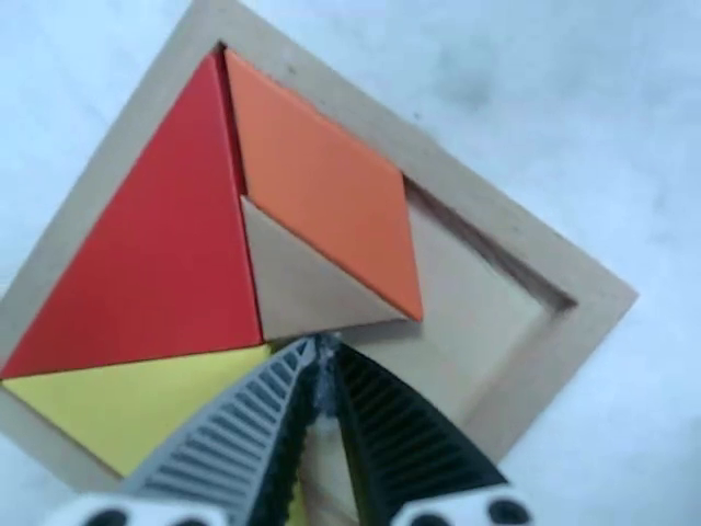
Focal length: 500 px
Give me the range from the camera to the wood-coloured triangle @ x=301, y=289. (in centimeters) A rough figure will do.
11 cm
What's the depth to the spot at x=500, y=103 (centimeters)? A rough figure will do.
11 cm
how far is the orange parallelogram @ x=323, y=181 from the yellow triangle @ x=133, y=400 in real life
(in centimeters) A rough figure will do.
7 cm
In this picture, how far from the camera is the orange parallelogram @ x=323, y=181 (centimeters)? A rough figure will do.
10 cm
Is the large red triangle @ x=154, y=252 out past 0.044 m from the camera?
yes
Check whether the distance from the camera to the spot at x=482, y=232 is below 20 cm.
yes
